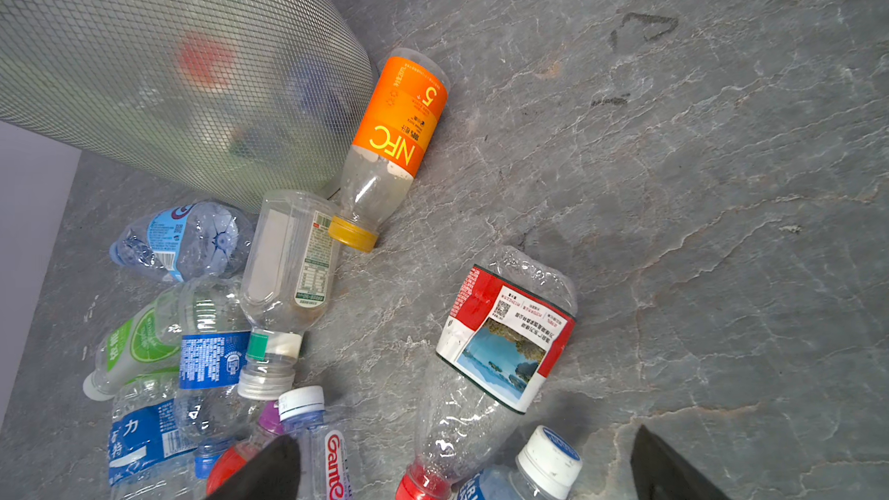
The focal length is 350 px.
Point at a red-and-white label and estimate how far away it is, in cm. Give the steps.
Pixel: (506, 332)
Opposite edges: (451, 309), (552, 368)
Size in pixels = sqrt((552 - 451)**2 + (368 - 309)**2) = 117 px
Real size ~ 7.5 cm
Distance = focal length * real size / size in pixels = 350 * 7.5 / 117 = 22.4 cm
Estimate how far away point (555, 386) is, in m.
0.237
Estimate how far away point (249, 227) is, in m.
0.385
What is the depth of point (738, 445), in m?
0.196
